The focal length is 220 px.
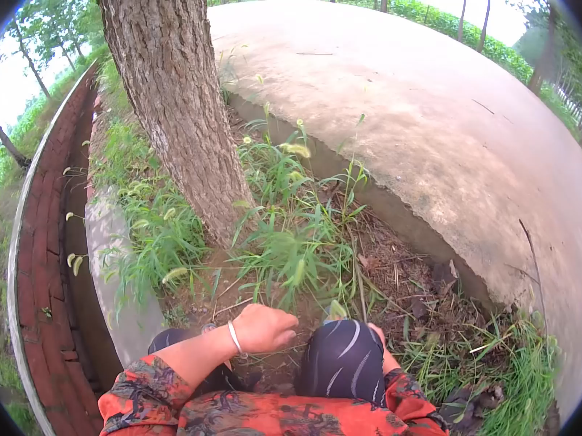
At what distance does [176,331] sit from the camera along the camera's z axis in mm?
340

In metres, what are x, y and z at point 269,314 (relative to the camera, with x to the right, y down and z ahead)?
(-0.034, 0.153, 0.332)

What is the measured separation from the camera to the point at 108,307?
0.711 metres

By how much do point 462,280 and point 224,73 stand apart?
1.465 m

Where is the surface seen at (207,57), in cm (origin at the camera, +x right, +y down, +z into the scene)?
(-12.6, -24.4, 25.8)

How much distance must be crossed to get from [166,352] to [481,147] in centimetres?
147.0

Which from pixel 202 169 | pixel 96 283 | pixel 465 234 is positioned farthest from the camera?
pixel 96 283

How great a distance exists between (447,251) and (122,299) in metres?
1.065

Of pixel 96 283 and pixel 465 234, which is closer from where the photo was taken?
pixel 465 234

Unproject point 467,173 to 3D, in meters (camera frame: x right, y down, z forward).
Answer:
(0.747, -0.190, 0.719)

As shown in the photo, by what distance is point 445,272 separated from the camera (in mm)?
581

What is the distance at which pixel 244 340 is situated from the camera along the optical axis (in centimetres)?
29.9

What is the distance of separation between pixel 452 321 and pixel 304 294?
50.1 cm

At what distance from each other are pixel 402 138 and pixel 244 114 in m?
0.795

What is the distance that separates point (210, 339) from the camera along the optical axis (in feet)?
0.952

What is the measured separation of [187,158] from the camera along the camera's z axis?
36.1 cm

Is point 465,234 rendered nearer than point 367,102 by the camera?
Yes

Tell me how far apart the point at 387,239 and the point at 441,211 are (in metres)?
0.219

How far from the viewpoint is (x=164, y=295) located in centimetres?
76.6

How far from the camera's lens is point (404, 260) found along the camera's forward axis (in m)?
0.669

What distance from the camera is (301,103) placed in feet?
3.137

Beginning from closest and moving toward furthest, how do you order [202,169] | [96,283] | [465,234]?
1. [202,169]
2. [465,234]
3. [96,283]
